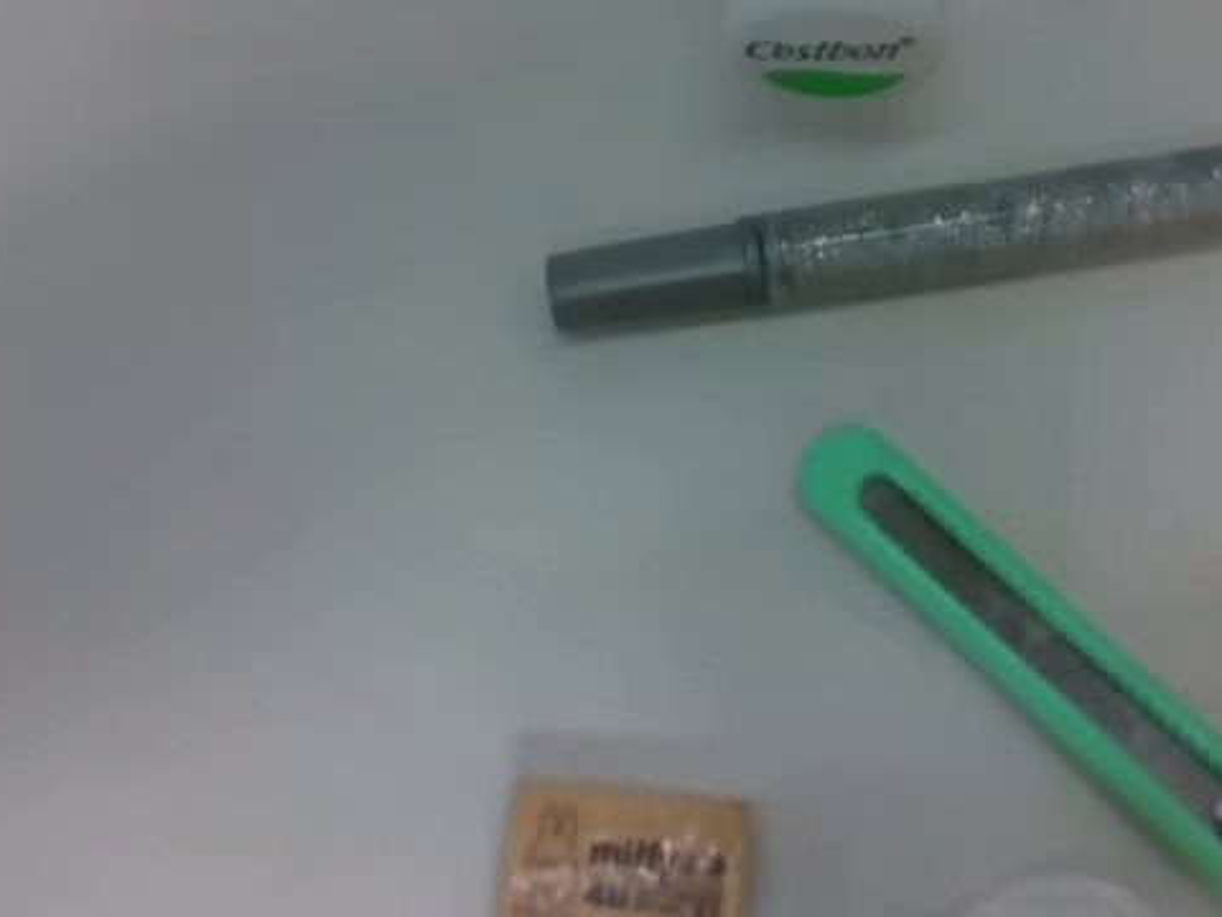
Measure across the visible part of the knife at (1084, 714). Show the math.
Real size ≈ 1.6 cm
Edge pixels: (1057, 746), (1133, 660)
Size in pixels = √((1133 - 1057)² + (746 - 660)²) = 115 px
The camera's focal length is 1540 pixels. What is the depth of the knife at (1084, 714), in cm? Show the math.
Distance from the camera = focal length · real size / size in pixels = 1540 · 1.6 / 115 = 21.4 cm
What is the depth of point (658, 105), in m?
0.251
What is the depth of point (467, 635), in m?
0.221
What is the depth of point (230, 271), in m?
0.240
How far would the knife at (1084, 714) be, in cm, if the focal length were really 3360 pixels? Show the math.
Distance from the camera = focal length · real size / size in pixels = 3360 · 1.6 / 115 = 46.7 cm
